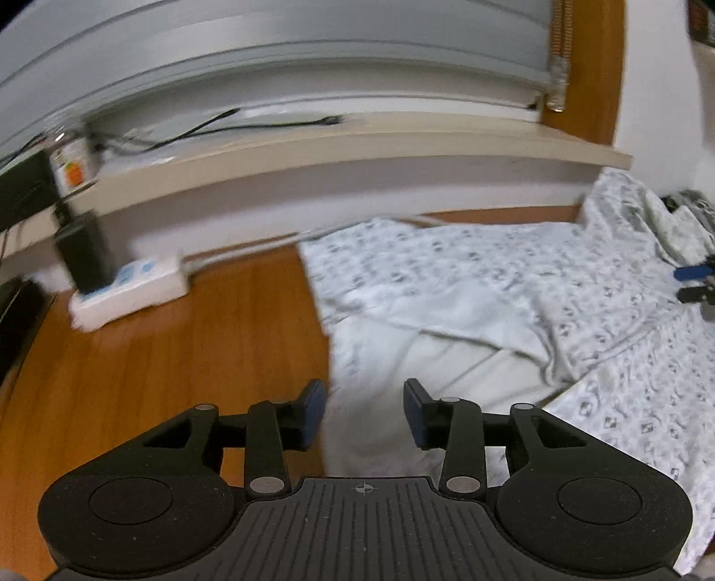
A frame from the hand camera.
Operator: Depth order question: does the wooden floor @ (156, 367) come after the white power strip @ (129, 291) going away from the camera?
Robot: no
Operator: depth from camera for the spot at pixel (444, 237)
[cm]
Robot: 33 cm
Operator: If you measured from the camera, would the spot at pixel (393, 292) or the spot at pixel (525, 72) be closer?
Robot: the spot at pixel (393, 292)
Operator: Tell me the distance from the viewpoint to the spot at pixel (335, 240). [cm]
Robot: 33 cm
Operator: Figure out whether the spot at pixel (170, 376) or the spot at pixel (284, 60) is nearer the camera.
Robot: the spot at pixel (170, 376)
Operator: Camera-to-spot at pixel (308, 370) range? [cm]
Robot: 21 cm
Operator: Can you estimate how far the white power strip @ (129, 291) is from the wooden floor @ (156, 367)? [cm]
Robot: 9 cm
